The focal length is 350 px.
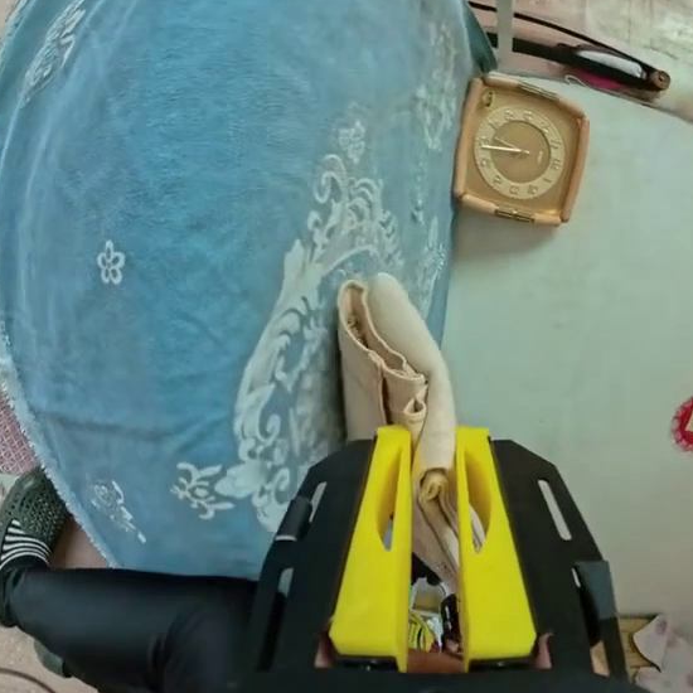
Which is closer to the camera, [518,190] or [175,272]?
[175,272]

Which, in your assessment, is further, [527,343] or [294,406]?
[527,343]

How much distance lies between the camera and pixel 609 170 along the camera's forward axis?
42.62 inches

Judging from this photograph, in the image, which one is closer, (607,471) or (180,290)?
(180,290)

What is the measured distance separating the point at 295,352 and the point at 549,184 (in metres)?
1.26

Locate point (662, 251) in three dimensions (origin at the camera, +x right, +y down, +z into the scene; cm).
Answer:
(121.2, -48.6, 106.0)

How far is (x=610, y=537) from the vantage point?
147.7cm

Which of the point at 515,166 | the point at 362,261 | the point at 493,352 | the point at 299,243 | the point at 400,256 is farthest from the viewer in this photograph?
the point at 493,352

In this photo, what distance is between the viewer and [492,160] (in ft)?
3.71

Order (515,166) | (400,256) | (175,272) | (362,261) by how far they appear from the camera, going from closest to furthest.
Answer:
(175,272) → (362,261) → (400,256) → (515,166)

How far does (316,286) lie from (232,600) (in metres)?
0.39

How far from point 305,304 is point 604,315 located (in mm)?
1385

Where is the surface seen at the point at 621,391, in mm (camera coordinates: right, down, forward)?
(1222, 136, 1266)

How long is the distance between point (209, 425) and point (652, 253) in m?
1.60

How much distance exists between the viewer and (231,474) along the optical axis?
1.022ft

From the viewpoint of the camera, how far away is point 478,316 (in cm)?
144.8

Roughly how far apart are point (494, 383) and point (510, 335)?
0.778 ft

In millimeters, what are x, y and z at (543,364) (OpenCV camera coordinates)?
(848, 47, 1387)

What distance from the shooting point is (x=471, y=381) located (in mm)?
1538

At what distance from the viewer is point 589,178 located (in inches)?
44.32

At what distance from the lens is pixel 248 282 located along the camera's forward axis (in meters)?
0.29

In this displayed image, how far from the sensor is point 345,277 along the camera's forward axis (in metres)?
0.47

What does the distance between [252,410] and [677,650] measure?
345.5 centimetres
